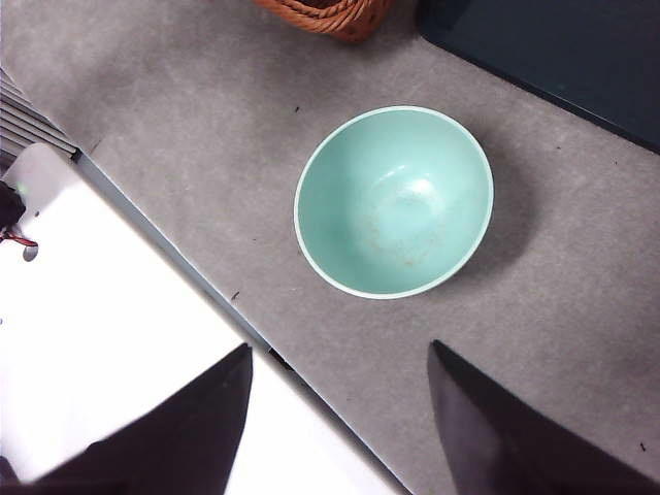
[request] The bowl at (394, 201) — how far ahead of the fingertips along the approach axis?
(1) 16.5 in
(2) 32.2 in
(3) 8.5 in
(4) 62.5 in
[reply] 3
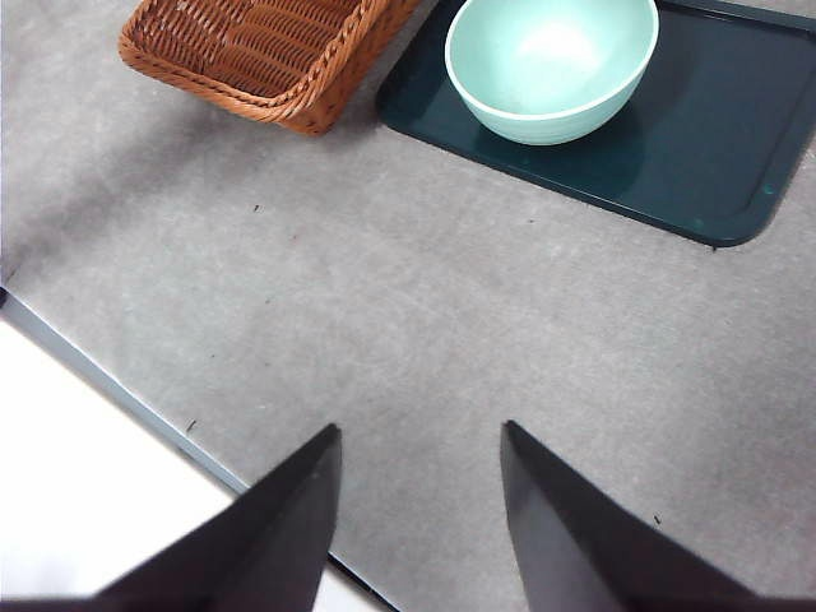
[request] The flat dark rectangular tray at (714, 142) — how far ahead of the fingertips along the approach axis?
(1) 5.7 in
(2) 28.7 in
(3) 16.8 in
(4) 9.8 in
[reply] 4
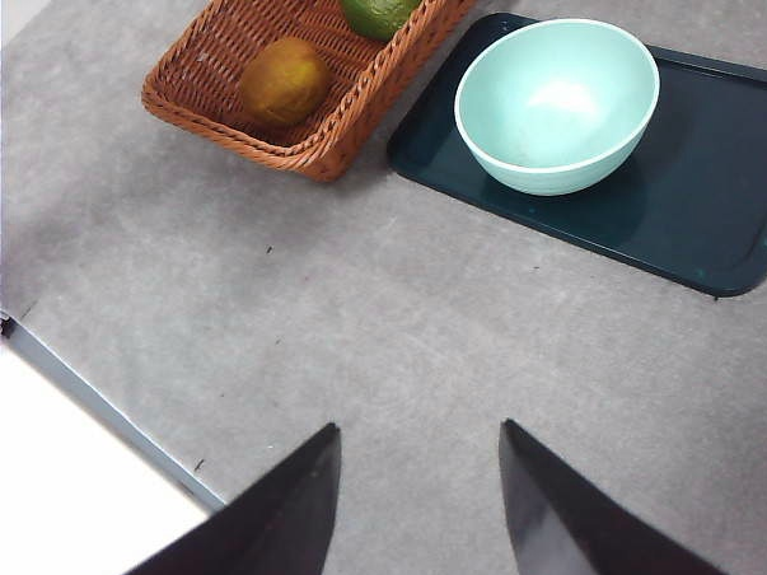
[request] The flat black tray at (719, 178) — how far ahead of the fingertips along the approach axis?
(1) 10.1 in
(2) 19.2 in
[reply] 1
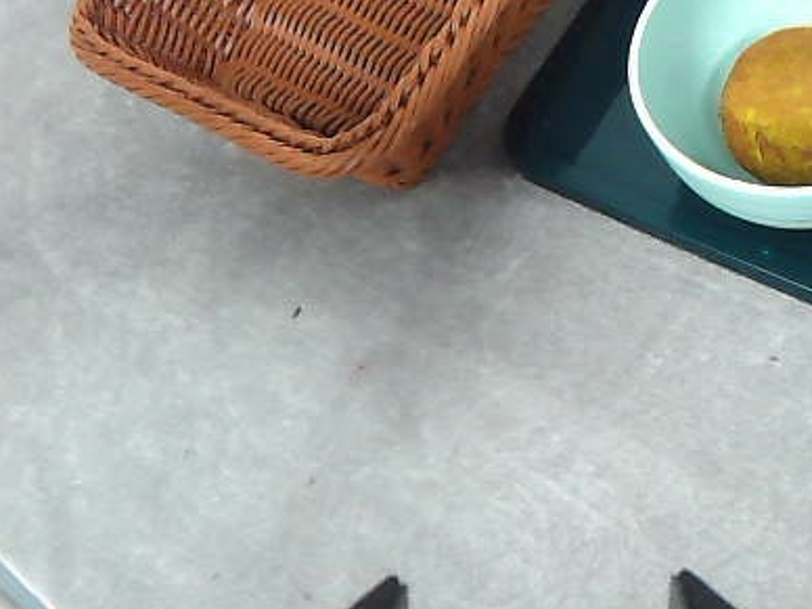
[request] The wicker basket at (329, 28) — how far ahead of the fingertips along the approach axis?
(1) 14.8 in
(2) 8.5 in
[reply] 1
